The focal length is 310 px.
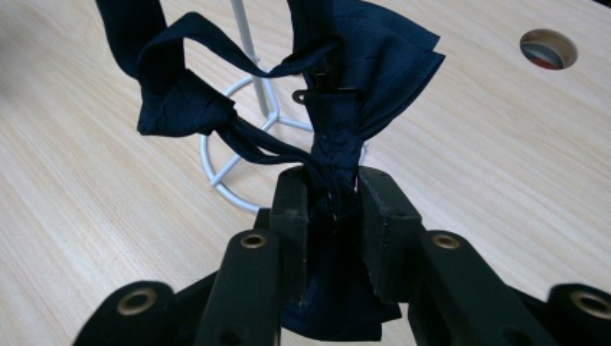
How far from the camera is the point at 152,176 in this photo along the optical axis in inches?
10.02

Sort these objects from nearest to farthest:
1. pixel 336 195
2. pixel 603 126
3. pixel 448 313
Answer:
pixel 448 313, pixel 336 195, pixel 603 126

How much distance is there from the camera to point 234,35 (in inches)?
12.24

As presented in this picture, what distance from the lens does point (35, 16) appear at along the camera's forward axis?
0.34 meters

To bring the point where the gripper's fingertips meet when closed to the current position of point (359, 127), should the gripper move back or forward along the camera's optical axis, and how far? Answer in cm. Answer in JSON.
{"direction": "back", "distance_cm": 2.6}

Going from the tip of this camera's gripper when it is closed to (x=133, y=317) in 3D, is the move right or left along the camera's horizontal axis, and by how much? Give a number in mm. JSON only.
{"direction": "left", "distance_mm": 37}

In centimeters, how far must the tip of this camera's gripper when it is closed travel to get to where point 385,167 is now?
14.9

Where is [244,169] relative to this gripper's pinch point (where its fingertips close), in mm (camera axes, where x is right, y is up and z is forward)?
(-58, 9, 141)

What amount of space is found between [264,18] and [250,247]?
30.8cm

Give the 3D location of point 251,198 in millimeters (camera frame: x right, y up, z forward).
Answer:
(-42, -20, 244)

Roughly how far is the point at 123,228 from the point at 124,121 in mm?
98

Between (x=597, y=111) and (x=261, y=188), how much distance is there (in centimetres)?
28.7

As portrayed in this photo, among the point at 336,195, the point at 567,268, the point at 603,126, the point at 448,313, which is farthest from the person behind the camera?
the point at 603,126

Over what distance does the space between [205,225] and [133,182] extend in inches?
2.89

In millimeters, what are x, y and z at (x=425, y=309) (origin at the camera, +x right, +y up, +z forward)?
(25, -28, 64)

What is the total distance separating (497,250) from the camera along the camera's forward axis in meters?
0.22

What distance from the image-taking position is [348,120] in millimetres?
86

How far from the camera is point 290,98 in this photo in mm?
278

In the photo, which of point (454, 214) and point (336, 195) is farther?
point (454, 214)

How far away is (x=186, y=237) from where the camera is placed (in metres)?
0.23

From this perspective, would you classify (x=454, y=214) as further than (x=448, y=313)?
Yes

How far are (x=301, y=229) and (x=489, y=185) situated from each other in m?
0.22

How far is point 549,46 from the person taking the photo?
11.66 inches

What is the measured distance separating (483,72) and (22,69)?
0.44m

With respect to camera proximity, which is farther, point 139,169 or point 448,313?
point 139,169

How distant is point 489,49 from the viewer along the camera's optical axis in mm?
290

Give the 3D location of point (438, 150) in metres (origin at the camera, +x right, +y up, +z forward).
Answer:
(0.109, 0.018, 0.254)
